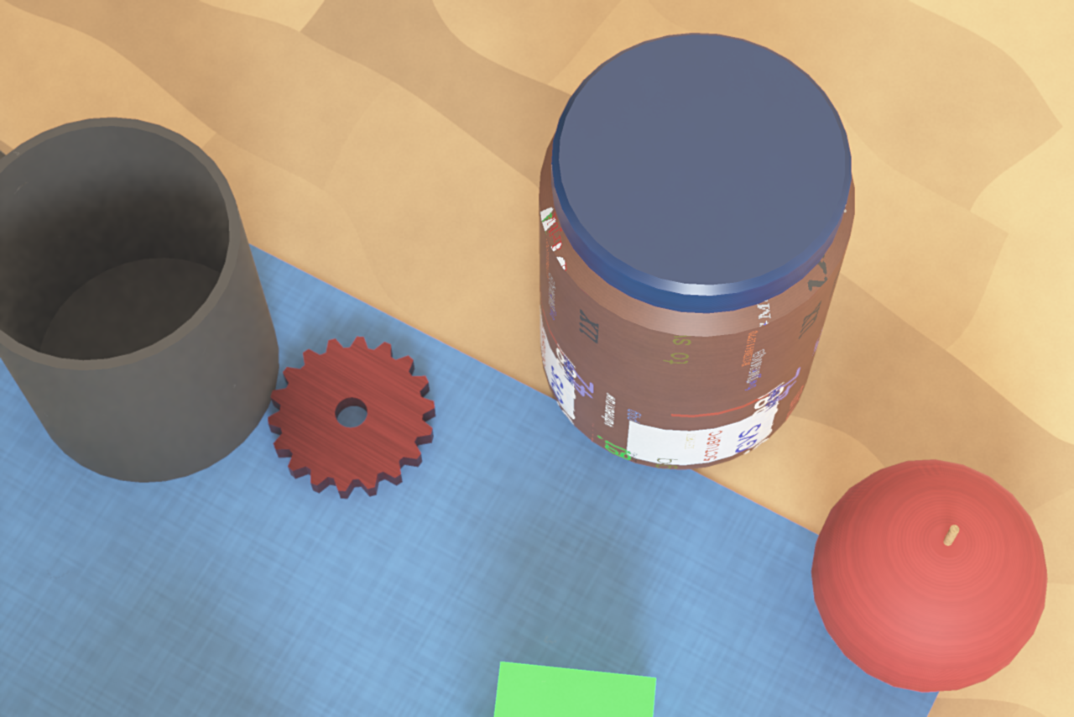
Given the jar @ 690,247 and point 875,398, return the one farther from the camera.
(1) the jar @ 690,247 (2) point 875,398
(2) point 875,398
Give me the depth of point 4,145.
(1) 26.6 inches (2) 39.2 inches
(1) 26.6 inches
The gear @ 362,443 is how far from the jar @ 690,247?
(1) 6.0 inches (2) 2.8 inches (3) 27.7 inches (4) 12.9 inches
(1) 6.0 inches
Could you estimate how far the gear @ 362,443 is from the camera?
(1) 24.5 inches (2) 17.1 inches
(1) 24.5 inches
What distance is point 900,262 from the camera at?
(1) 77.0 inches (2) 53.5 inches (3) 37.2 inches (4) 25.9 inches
(4) 25.9 inches
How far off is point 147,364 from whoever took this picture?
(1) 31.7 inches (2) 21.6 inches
(2) 21.6 inches
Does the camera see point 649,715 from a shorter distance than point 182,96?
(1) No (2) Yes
(2) Yes
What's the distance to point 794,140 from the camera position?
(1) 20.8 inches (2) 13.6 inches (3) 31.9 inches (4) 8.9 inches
(1) 20.8 inches
